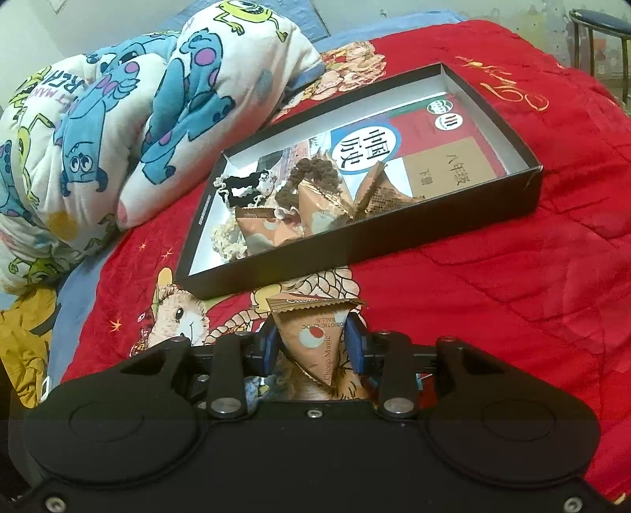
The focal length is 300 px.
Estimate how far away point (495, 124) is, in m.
0.200
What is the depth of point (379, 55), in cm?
46.6
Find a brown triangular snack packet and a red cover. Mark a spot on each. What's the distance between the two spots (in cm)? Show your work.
Brown triangular snack packet: at (310, 323), depth ≈ 12.9 cm
Red cover: at (537, 289), depth ≈ 14.1 cm
Gap across the image ≈ 14.0 cm
Depth gap = 14.1 - 12.9 = 1.2 cm
Distance = sqrt(gap across the image^2 + depth gap^2) = sqrt(14.0^2 + 1.2^2) = 14.1 cm
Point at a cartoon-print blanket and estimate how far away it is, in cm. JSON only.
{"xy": [112, 132], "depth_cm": 38.7}
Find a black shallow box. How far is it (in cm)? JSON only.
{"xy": [509, 196], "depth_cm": 16.2}
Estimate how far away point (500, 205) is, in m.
0.168
